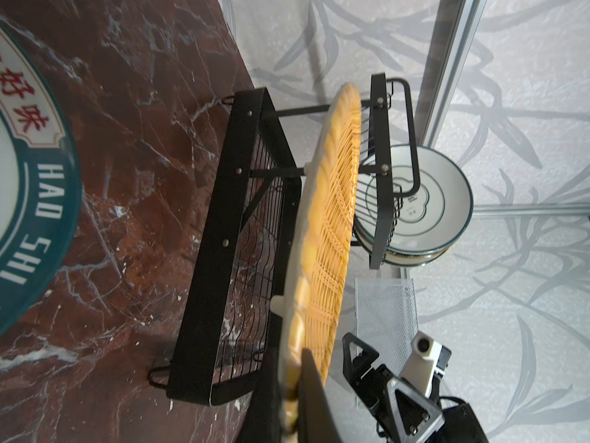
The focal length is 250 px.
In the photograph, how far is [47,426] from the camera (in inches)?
6.86

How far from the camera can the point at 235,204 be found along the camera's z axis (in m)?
0.312

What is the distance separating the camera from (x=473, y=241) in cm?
88.6

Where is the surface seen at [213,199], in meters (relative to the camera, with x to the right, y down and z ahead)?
(-0.108, -0.027, 0.325)

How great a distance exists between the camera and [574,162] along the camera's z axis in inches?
26.68

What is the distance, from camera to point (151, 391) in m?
0.261

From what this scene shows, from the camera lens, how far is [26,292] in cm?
14.8

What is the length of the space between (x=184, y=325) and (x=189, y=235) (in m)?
0.106

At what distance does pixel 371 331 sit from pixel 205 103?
79.7 cm

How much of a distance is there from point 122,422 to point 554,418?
1.009m

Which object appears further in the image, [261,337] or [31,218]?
[261,337]

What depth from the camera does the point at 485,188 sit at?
81.7cm

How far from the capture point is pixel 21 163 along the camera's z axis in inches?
6.07

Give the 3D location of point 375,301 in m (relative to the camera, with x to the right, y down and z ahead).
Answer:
(0.282, 0.260, 0.871)

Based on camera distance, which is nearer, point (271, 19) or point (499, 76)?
point (271, 19)

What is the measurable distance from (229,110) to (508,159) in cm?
75.5

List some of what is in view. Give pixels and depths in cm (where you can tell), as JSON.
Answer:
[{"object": "dish rack", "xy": [207, 249], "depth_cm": 29.8}, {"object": "orange woven plate", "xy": [326, 230]}]

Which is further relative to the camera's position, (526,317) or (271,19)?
(526,317)
